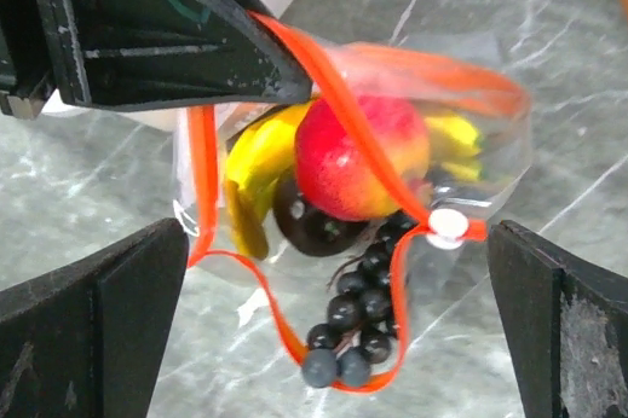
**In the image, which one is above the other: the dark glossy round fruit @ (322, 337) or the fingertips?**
the fingertips

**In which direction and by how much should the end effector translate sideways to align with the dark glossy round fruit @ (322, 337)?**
left 1.1 centimeters

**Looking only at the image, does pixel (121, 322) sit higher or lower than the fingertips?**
lower

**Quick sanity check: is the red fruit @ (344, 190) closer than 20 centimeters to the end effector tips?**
yes

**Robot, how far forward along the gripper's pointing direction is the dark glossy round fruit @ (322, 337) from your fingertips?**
about 2.1 centimeters

